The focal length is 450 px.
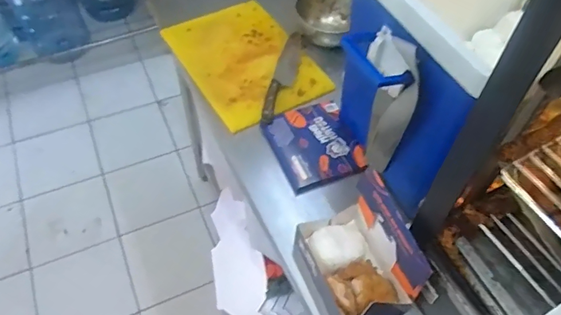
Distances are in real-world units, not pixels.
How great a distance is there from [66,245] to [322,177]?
44.53 inches

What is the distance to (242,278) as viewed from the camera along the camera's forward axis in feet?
3.628

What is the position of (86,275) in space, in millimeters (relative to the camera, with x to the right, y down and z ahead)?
(-633, 386, 1501)

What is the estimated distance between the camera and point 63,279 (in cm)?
149.9

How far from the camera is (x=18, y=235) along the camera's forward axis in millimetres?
1588

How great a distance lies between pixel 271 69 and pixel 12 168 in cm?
123.7

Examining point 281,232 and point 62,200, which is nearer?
point 281,232

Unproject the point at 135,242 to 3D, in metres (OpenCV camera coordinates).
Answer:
(-0.491, 0.289, 1.553)

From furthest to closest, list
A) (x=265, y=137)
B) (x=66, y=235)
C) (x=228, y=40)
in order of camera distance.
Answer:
1. (x=66, y=235)
2. (x=228, y=40)
3. (x=265, y=137)

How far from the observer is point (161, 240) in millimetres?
1539

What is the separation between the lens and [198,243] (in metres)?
1.523

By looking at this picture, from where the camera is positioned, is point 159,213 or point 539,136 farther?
point 159,213

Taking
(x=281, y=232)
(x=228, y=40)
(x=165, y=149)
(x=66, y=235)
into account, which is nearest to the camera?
(x=281, y=232)

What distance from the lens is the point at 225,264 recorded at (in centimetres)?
113.9

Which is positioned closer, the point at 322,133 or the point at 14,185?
the point at 322,133

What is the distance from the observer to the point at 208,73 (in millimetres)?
933

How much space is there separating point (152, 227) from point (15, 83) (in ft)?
2.958

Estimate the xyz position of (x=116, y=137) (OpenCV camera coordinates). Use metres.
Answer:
(-0.652, -0.081, 1.823)

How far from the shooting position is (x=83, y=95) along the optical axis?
1.917 metres

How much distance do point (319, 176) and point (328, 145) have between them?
7.2 centimetres

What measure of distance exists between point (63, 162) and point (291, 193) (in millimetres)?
1254

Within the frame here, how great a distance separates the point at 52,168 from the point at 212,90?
43.06 inches

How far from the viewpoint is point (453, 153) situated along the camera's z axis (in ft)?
1.550
